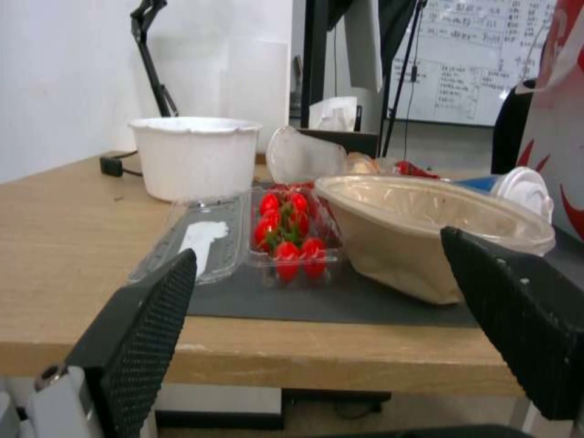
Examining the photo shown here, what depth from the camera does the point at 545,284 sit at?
77 millimetres

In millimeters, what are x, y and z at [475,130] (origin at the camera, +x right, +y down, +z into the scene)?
(1753, -692, 2826)

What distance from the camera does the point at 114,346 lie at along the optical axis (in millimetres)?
67

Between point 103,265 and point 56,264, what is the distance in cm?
4.6

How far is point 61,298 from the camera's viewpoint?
24.0 cm

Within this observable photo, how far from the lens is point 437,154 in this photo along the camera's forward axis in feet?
9.457

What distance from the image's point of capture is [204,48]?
2.425ft

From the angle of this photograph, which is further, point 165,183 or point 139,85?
point 139,85

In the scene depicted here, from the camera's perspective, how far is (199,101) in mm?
770

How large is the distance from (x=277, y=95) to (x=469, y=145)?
2.781 metres

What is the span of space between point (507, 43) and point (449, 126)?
0.638m

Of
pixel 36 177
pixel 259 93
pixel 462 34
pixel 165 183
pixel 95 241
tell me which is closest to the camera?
pixel 95 241

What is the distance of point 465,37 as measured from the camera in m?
2.349

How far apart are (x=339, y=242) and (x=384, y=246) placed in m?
0.059

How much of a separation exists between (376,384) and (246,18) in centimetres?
72.2

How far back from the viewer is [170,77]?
753mm

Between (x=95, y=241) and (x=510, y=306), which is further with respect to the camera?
(x=95, y=241)

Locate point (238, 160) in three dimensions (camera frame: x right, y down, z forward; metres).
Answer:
(-0.088, -0.078, 0.470)

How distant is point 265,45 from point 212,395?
0.845 m

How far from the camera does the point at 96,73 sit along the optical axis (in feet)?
2.433

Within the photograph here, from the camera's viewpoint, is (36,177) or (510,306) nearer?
(510,306)

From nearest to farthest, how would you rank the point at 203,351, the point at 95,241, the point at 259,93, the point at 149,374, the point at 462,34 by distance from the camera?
the point at 149,374
the point at 203,351
the point at 95,241
the point at 259,93
the point at 462,34

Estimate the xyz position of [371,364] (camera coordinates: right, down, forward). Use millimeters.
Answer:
(53, 71, 203)
